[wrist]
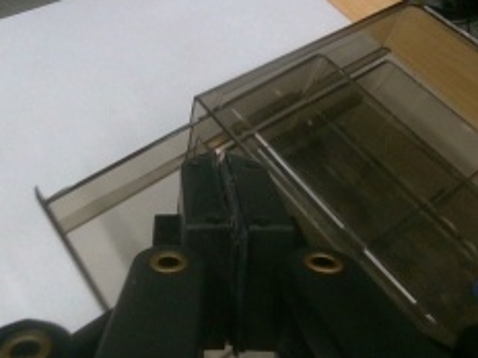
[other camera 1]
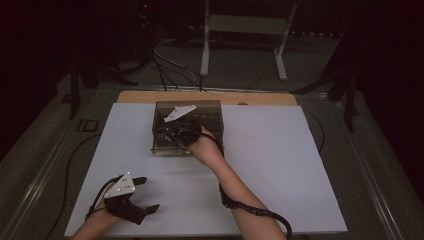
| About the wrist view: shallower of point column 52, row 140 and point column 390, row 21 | Point column 390, row 21. |
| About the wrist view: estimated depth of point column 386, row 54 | 252 mm. |
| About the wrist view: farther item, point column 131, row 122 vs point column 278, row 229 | Point column 131, row 122. |
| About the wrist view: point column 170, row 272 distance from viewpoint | 72 mm. |
